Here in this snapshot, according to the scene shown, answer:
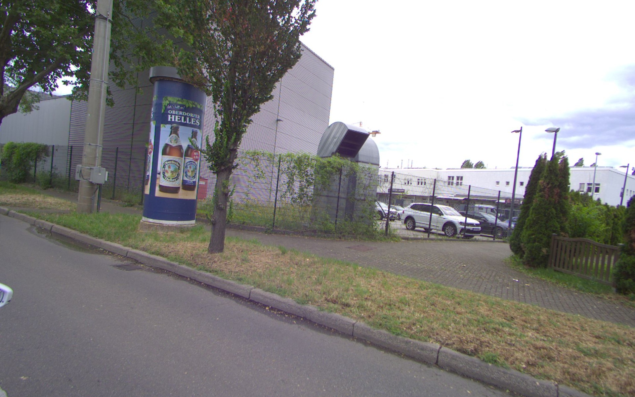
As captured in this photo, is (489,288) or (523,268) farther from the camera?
(523,268)

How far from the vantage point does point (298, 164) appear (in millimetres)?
11392

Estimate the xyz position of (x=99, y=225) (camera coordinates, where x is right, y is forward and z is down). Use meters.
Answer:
(-5.60, 8.31, 0.45)

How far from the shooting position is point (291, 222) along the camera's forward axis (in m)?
12.0

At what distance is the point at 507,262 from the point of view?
425 inches

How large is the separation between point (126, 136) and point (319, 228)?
640 inches

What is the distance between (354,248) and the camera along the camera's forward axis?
33.3ft

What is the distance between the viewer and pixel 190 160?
28.9 ft

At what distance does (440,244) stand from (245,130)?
1011 cm

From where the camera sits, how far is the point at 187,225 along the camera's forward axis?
890 cm

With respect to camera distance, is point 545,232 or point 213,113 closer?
point 213,113

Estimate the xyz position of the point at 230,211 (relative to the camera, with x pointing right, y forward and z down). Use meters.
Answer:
(-1.82, 6.73, 0.07)

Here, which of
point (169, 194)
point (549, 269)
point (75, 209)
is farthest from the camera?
point (75, 209)

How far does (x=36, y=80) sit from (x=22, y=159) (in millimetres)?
11552

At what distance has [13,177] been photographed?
22.1m

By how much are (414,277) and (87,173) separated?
10.3 meters

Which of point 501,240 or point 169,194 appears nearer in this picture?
point 169,194

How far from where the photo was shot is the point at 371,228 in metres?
13.0

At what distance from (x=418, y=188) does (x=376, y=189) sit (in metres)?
70.7

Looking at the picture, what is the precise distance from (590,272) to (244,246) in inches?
381

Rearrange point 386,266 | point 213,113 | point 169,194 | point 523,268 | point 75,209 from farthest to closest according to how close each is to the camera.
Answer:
point 75,209 > point 523,268 > point 169,194 > point 386,266 > point 213,113

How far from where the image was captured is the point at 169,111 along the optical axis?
843 centimetres

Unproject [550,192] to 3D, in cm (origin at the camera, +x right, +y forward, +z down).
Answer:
(680, 958, -42)
